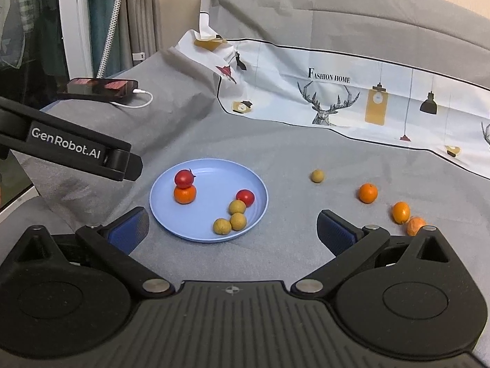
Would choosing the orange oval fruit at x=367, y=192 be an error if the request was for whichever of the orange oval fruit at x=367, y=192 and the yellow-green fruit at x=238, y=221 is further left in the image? yes
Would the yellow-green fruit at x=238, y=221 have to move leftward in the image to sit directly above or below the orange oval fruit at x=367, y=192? no
